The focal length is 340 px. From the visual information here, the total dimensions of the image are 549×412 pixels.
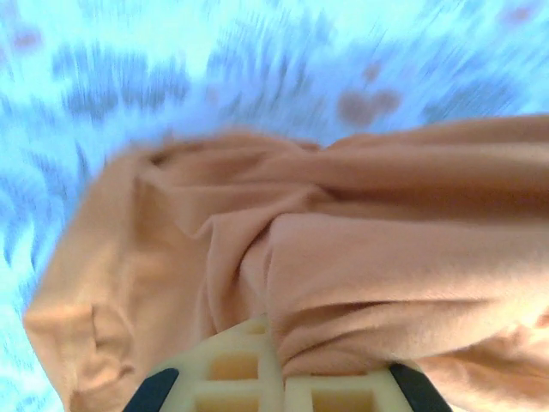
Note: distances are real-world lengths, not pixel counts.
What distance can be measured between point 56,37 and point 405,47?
0.378m

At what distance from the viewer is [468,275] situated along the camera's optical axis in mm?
61

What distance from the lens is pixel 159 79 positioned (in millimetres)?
332

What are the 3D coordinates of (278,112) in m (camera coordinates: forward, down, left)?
(0.345, -0.098, -0.001)

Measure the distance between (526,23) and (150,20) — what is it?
0.478 m

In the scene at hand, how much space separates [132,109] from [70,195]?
9.8 cm

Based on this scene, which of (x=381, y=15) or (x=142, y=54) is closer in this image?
(x=142, y=54)

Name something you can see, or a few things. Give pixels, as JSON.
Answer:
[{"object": "cloth", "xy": [386, 257]}]

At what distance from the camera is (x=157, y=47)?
340 mm

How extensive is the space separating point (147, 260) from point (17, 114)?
0.207 meters

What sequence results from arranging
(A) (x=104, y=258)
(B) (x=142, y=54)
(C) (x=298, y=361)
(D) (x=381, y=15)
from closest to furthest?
(C) (x=298, y=361), (A) (x=104, y=258), (B) (x=142, y=54), (D) (x=381, y=15)

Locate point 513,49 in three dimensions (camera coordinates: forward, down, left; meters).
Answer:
(0.427, -0.203, -0.305)

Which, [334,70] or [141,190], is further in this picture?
[334,70]

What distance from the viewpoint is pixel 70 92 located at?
313mm

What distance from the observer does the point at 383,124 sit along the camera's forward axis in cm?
36.3

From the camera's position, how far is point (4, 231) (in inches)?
10.76

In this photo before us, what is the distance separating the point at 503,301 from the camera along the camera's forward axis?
61 millimetres

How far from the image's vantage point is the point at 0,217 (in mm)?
275
